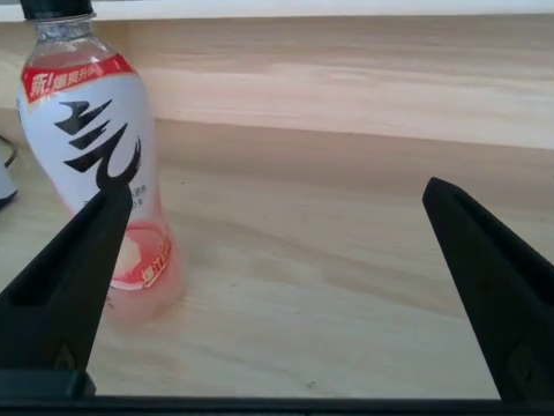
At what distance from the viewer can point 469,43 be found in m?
0.413

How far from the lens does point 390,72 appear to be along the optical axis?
1.481ft

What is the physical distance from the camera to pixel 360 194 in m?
0.396

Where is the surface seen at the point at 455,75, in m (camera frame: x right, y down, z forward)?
(0.199, -0.149, 0.436)

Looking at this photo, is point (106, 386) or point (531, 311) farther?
point (106, 386)

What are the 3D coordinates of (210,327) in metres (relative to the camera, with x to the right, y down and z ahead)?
(-0.048, 0.085, 0.266)

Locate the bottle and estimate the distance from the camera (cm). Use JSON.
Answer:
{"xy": [98, 163], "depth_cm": 18.5}

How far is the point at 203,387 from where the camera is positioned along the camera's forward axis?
231 millimetres

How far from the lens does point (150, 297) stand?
24.6 cm

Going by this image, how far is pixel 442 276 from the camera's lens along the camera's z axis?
1.000 feet

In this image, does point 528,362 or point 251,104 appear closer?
point 528,362

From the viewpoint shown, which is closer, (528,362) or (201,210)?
(528,362)

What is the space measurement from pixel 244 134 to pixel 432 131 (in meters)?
0.240

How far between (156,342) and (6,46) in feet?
1.975

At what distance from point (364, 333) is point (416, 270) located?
78 mm

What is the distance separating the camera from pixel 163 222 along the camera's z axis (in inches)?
9.65

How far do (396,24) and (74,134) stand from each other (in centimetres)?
37.3

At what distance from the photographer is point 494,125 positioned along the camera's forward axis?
45.9 centimetres
